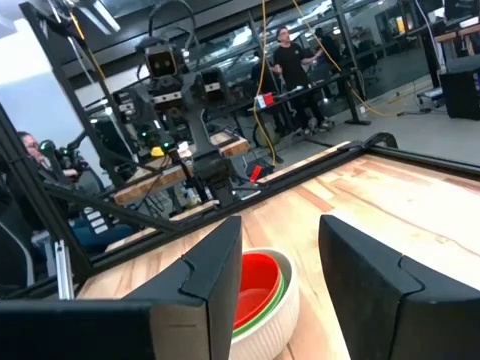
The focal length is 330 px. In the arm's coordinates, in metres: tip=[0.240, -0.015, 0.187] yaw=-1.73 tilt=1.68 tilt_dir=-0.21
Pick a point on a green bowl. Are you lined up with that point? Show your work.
Green bowl: at (253, 321)
Spot straight below the gripper: below the image
Error right in the image ~ -0.072 m
Error up in the image ~ 0.153 m
Image right, in the arm's axes = (cos(yaw), sin(yaw)) = (cos(-1.73), sin(-1.73)) = (-0.159, -0.987)
Image up, in the arm's axes = (-sin(yaw), cos(yaw)) = (0.987, -0.159)
Move = error right * image right + error up * image up = -0.072 * (-0.159, -0.987) + 0.153 * (0.987, -0.159) = (0.162, 0.047) m
Target = tip + move = (0.240, -0.015) + (0.162, 0.047) = (0.402, 0.032) m
Distance to move = sqrt(0.162**2 + 0.047**2) = 0.169 m
Lined up (within 0.02 m)? 0.169 >= 0.02, so no
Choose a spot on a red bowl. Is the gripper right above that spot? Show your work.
Red bowl: at (260, 268)
Spot straight below the gripper: below the image
Error right in the image ~ -0.062 m
Error up in the image ~ 0.232 m
Image right, in the arm's axes = (cos(yaw), sin(yaw)) = (cos(-1.73), sin(-1.73)) = (-0.159, -0.987)
Image up, in the arm's axes = (-sin(yaw), cos(yaw)) = (0.987, -0.159)
Move = error right * image right + error up * image up = -0.062 * (-0.159, -0.987) + 0.232 * (0.987, -0.159) = (0.239, 0.024) m
Target = tip + move = (0.240, -0.015) + (0.239, 0.024) = (0.479, 0.009) m
Distance to move = sqrt(0.239**2 + 0.024**2) = 0.240 m
Lined up (within 0.02 m)? 0.240 >= 0.02, so no
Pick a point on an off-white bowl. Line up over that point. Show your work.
Off-white bowl: at (260, 344)
Spot straight below the gripper: below the image
Error right in the image ~ -0.073 m
Error up in the image ~ 0.146 m
Image right, in the arm's axes = (cos(yaw), sin(yaw)) = (cos(-1.73), sin(-1.73)) = (-0.159, -0.987)
Image up, in the arm's axes = (-sin(yaw), cos(yaw)) = (0.987, -0.159)
Move = error right * image right + error up * image up = -0.073 * (-0.159, -0.987) + 0.146 * (0.987, -0.159) = (0.156, 0.049) m
Target = tip + move = (0.240, -0.015) + (0.156, 0.049) = (0.396, 0.034) m
Distance to move = sqrt(0.156**2 + 0.049**2) = 0.164 m
Lined up before moving (within 0.02 m)? 0.164 >= 0.02, so no
